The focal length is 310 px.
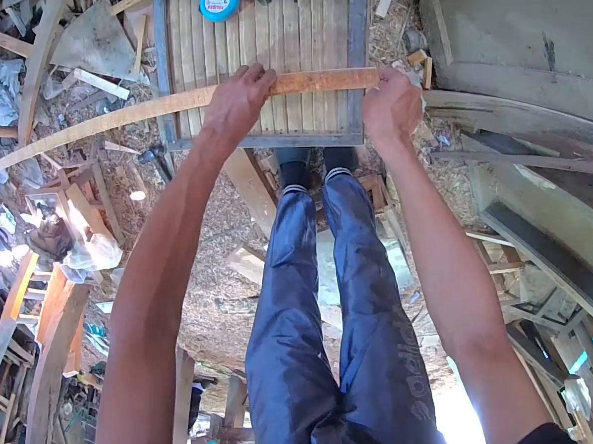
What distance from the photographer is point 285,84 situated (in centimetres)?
40.5

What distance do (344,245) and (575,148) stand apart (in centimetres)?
52.4

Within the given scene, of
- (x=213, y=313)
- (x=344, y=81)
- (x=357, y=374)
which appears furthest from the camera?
(x=213, y=313)

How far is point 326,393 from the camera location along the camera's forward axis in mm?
459

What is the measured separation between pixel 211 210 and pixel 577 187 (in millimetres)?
1063

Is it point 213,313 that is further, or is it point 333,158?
point 213,313

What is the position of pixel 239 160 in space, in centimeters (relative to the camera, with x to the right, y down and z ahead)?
(-17.4, -18.3, 90.1)

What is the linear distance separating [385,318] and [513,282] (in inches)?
31.26

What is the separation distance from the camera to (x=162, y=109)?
449mm

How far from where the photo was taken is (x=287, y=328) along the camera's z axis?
54.8cm

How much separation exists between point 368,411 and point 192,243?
349 millimetres

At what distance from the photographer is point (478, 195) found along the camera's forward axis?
89.5 cm

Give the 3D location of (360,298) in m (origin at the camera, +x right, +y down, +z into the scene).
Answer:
(0.108, 0.134, 0.511)

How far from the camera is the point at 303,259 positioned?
0.680 meters

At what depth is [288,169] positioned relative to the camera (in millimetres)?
864

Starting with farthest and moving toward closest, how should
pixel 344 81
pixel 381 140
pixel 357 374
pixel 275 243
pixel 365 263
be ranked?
1. pixel 275 243
2. pixel 365 263
3. pixel 357 374
4. pixel 344 81
5. pixel 381 140

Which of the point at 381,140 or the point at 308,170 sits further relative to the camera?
the point at 308,170

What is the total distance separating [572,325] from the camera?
99.6cm

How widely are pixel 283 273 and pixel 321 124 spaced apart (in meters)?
0.330

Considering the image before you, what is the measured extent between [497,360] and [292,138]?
422mm

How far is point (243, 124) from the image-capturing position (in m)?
0.360

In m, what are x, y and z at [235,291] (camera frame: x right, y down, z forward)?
(-0.263, 0.292, 1.246)
